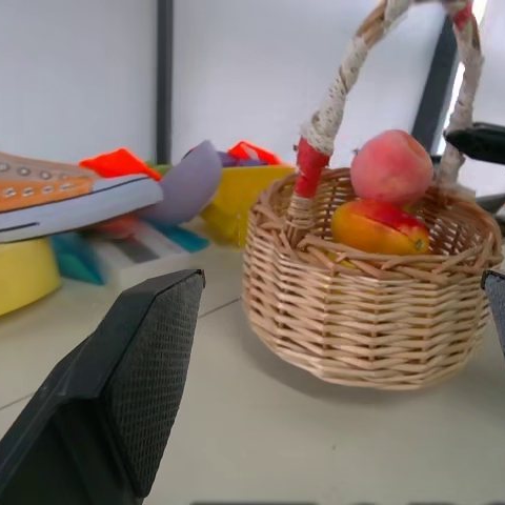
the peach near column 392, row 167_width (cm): 6.8
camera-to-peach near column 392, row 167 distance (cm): 33.4
